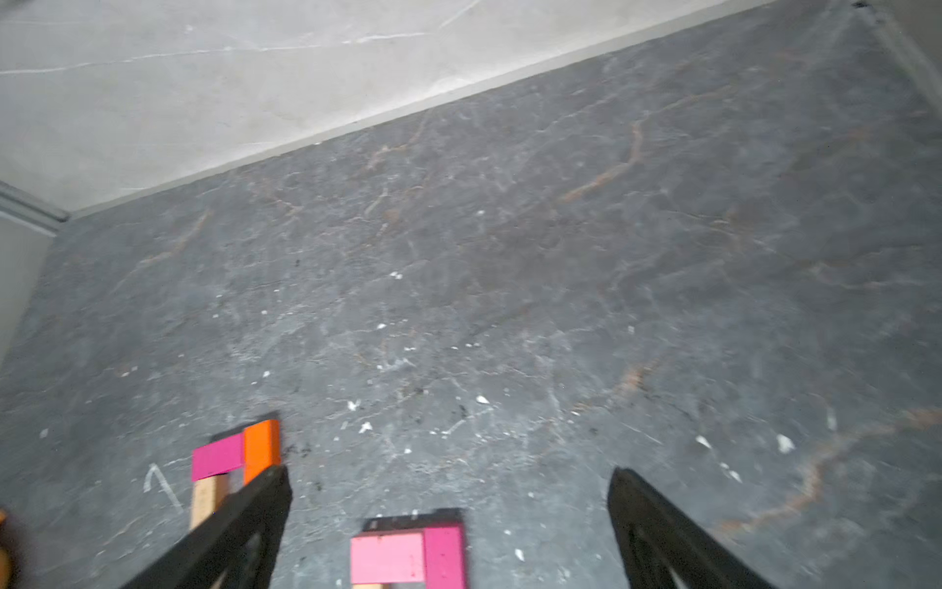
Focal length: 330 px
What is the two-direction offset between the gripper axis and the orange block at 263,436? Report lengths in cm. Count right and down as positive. (-18.3, 16.4)
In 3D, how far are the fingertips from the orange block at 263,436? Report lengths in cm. 29.3
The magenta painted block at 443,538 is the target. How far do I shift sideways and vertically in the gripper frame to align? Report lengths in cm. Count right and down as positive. (-0.9, 17.4)
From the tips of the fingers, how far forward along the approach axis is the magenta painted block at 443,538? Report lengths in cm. 8.2
